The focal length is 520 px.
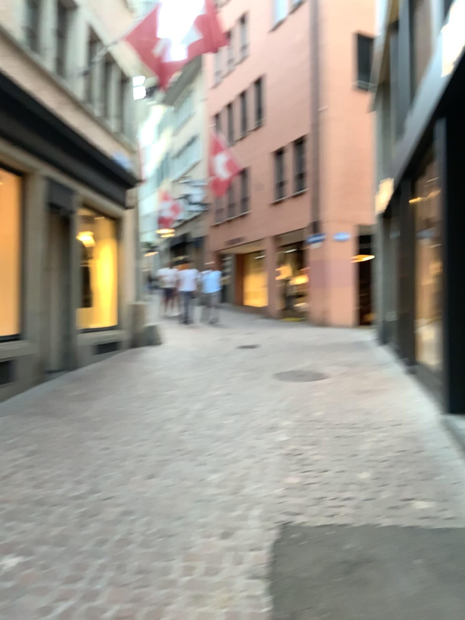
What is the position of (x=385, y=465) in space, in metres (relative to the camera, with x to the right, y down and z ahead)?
(1.06, 1.12, 3.60)

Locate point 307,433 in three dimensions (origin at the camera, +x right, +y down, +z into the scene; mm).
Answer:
(639, 1095, 4371)

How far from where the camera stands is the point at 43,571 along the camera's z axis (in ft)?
7.79

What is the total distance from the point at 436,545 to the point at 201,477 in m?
1.51

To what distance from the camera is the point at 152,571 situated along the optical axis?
7.67 ft

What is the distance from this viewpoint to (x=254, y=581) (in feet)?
7.39

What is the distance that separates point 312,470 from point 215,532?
108 cm

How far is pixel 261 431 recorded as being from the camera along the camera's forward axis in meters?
4.48

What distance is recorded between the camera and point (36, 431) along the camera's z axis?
451 cm

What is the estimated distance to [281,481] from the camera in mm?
3354

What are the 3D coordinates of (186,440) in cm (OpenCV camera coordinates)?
(-37, 112, 424)

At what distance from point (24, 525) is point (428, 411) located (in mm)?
3552

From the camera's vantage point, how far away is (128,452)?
13.0 feet

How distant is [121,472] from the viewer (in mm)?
3557

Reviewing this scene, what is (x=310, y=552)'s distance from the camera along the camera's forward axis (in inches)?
97.9
